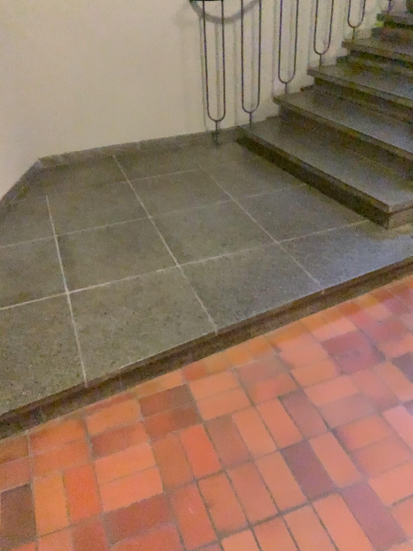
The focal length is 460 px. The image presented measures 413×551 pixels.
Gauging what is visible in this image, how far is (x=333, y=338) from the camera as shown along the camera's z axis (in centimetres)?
204

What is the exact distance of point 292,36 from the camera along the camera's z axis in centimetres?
368

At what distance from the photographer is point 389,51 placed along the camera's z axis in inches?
136

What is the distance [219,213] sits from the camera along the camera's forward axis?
2.76 meters

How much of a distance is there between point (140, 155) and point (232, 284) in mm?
1877

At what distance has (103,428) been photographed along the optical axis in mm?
1695

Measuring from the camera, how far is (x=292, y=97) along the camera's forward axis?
3.53 metres

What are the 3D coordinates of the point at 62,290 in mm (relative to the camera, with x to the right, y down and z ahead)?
(-678, 99, 2176)

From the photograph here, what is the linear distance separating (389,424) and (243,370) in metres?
0.58

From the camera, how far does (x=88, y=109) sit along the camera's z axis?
3.43 m

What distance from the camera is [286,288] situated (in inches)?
82.8

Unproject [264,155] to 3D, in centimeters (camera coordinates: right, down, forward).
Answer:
(44, -85, 341)

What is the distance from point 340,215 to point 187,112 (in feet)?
5.54

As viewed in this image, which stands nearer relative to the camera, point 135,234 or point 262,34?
point 135,234

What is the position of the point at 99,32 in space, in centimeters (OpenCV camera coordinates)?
(-74, -164, 318)

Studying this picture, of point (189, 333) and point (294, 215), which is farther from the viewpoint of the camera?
point (294, 215)

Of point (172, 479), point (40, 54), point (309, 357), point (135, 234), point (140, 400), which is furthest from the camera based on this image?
point (40, 54)

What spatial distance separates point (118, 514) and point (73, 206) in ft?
6.49

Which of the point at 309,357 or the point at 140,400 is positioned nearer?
the point at 140,400

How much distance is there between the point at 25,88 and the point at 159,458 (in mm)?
2659

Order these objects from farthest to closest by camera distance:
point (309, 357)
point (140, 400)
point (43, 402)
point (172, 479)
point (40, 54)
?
point (40, 54) → point (309, 357) → point (140, 400) → point (43, 402) → point (172, 479)

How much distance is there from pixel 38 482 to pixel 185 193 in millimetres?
1952

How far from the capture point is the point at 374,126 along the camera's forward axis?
9.60ft
